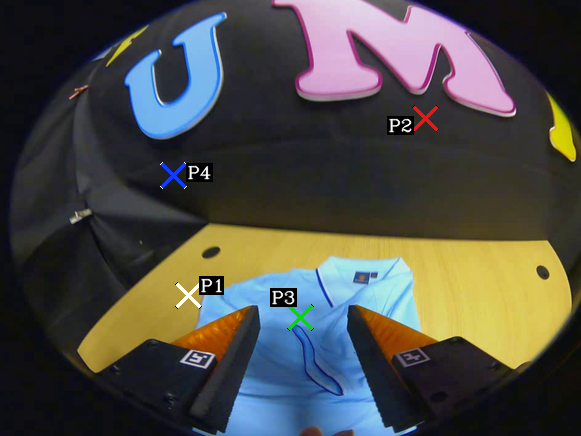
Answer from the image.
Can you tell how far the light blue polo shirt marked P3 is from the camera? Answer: 26.5 cm
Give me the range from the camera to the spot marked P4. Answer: 41.1 cm
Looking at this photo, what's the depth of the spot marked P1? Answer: 33.1 cm
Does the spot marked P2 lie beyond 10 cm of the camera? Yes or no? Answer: Yes
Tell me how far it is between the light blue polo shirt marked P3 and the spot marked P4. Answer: 44.4 cm
